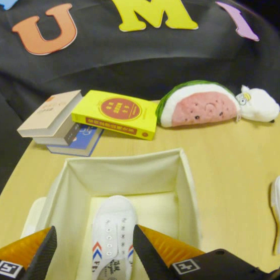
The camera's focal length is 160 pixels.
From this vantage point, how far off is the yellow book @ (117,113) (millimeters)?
Maybe 501 mm.

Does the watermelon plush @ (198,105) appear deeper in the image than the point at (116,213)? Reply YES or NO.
YES.

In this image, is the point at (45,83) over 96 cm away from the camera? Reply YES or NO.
NO.

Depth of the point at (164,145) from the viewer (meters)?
It's roughly 0.477 m from the lens.

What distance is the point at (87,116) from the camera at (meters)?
Estimated at 0.469 m.

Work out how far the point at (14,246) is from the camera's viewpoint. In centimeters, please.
Around 6.6 cm.

